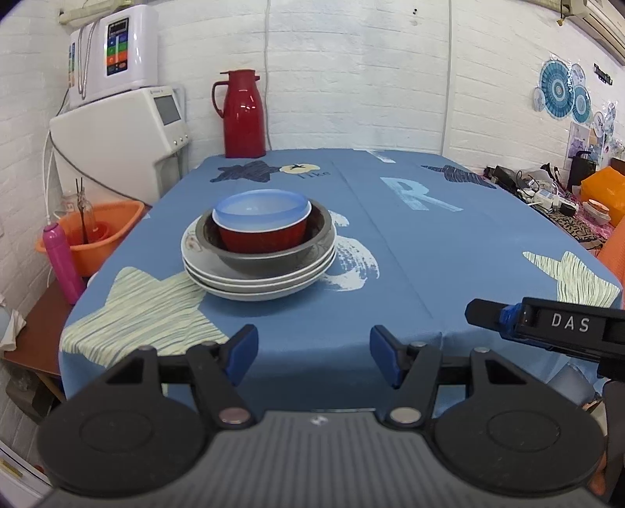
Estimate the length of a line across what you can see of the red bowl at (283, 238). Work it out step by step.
Physical size ≈ 8.6 cm
Edge pixels: (222, 240), (304, 233)
Size in the image = √((304 - 222)² + (240 - 233)²) = 82 px
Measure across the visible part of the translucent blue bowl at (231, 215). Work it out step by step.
Physical size ≈ 10.7 cm
Edge pixels: (212, 212), (310, 209)
Size in the image = √((310 - 212)² + (212 - 209)²) = 98 px
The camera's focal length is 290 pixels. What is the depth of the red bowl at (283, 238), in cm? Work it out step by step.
Distance = focal length × physical size / size in the image = 290 × 8.6 / 82 = 30.4 cm
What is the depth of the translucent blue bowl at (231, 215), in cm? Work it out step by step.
Distance = focal length × physical size / size in the image = 290 × 10.7 / 98 = 31.7 cm
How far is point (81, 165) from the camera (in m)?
0.654
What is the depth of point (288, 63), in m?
0.829
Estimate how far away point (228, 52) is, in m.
0.772
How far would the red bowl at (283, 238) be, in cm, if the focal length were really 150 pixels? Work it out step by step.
Distance = focal length × physical size / size in the image = 150 × 8.6 / 82 = 15.7 cm
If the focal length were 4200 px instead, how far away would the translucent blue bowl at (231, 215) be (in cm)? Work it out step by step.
Distance = focal length × physical size / size in the image = 4200 × 10.7 / 98 = 458.6 cm
